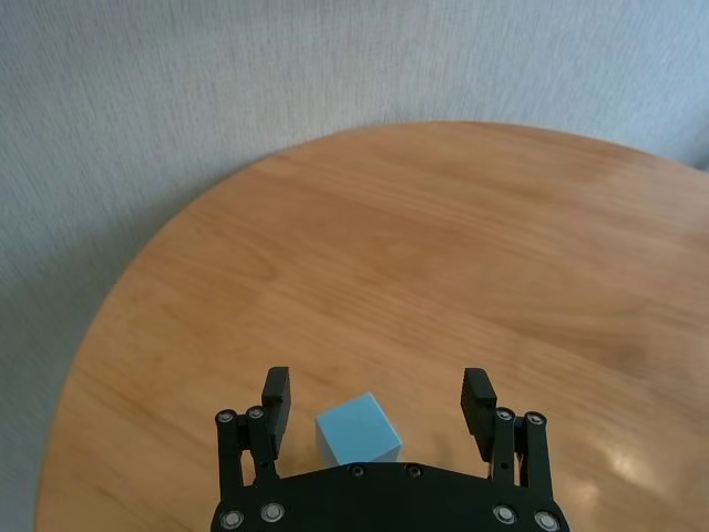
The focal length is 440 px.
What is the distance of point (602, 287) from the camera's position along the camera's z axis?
313mm

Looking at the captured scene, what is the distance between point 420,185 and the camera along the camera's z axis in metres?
0.400

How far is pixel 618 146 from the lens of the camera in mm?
462

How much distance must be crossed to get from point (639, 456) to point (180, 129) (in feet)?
1.298

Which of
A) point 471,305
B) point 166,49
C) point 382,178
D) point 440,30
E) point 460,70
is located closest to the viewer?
point 471,305

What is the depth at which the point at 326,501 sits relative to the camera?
0.331 feet

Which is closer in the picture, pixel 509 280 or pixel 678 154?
pixel 509 280

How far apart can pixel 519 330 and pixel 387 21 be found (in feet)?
1.061

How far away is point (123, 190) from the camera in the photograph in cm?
37.3

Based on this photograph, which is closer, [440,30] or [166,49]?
[166,49]

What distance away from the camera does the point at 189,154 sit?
389 millimetres

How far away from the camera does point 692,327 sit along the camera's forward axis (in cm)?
28.8

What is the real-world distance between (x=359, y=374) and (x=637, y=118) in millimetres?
956

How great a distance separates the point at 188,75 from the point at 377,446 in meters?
0.315

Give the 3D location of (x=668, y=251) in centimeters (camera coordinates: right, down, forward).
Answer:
(25.5, -1.6, 34.4)

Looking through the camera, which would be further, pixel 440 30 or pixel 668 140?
pixel 668 140

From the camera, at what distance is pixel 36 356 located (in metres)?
0.418

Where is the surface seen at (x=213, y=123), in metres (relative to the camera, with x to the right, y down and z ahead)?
(-0.121, -0.130, 0.384)

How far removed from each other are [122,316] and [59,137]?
5.93 inches

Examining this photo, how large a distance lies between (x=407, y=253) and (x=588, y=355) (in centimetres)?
14.0

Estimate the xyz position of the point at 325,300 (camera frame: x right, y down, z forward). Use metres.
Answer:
(-0.017, 0.021, 0.298)

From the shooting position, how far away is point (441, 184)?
1.321 feet

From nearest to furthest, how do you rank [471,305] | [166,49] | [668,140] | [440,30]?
1. [471,305]
2. [166,49]
3. [440,30]
4. [668,140]
